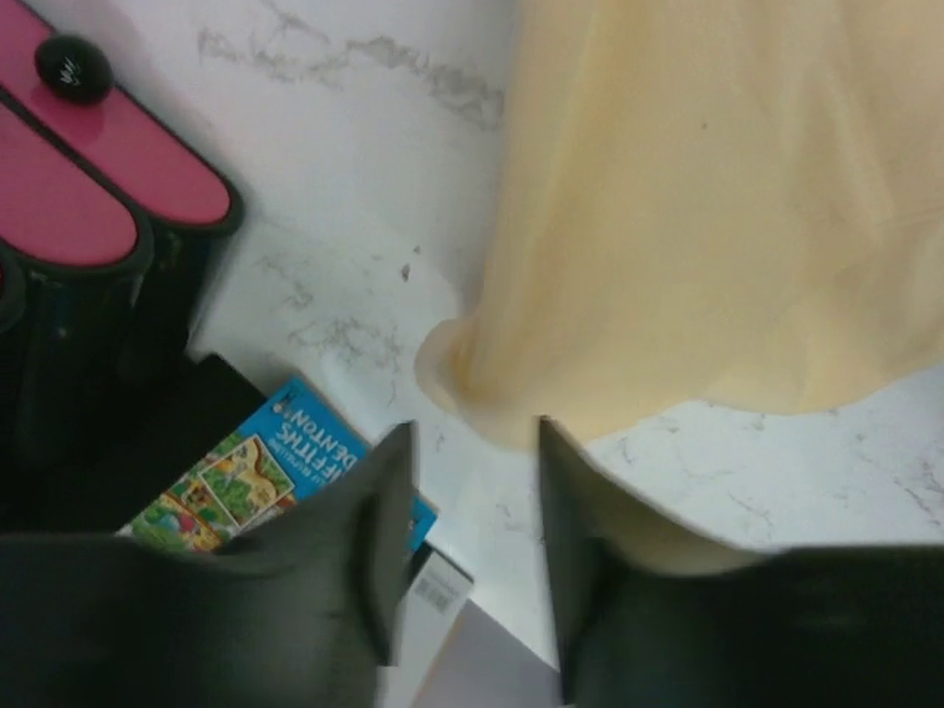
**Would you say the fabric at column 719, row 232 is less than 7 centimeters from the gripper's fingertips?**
no

